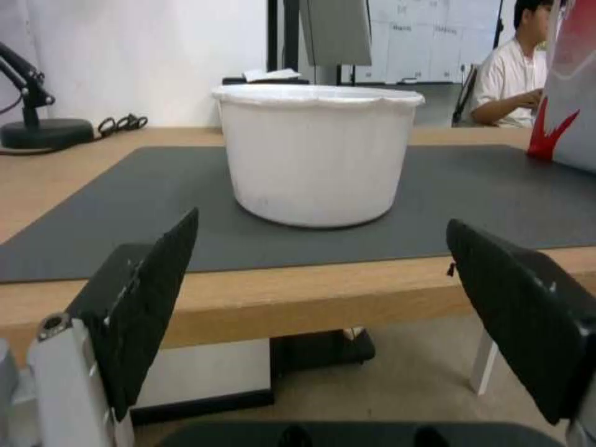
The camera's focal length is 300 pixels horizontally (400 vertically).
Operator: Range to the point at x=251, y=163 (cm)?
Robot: Roughly 28.8 centimeters
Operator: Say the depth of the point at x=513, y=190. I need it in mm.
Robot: Roughly 417 millimeters
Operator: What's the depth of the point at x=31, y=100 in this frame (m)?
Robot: Roughly 0.581 meters
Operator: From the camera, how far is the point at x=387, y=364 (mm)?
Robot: Roughly 1319 millimeters
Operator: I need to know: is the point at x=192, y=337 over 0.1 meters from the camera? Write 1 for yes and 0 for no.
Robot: 1
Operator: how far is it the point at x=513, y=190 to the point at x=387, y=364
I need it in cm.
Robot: Roughly 103.1 centimeters
